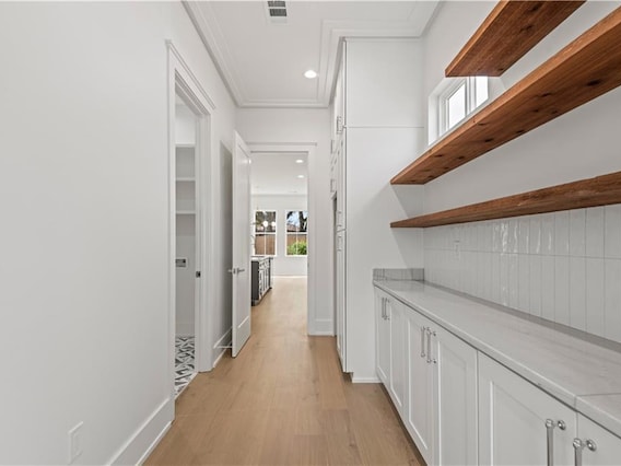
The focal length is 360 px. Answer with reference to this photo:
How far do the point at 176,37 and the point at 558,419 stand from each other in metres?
2.87

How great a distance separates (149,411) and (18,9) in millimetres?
1966

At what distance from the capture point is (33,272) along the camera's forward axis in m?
1.19

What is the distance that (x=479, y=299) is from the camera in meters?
2.12

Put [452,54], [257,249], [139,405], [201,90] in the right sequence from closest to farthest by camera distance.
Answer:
[139,405] < [452,54] < [201,90] < [257,249]

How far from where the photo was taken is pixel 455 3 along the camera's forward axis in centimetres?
247

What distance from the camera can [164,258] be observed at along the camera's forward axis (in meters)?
2.26

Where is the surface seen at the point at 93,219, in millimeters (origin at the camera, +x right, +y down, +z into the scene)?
(-928, -59, 1522)

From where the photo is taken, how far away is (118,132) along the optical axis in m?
1.72

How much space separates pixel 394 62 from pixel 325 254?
92.7 inches

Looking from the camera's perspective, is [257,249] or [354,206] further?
[257,249]

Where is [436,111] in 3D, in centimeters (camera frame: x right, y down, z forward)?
(104, -100, 293)

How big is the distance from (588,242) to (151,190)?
213 cm

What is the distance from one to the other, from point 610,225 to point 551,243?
0.29 meters

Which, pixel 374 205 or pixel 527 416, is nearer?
pixel 527 416

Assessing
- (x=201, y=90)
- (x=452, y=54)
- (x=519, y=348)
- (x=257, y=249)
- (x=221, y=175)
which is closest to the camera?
(x=519, y=348)

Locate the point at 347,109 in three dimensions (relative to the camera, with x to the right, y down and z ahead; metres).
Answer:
(0.32, -1.06, 3.06)

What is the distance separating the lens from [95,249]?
5.05ft

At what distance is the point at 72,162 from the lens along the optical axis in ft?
4.57

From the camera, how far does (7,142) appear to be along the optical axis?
43.1 inches

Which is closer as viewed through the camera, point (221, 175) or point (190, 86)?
point (190, 86)

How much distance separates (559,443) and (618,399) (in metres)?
0.19

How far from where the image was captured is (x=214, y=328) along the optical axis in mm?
3510
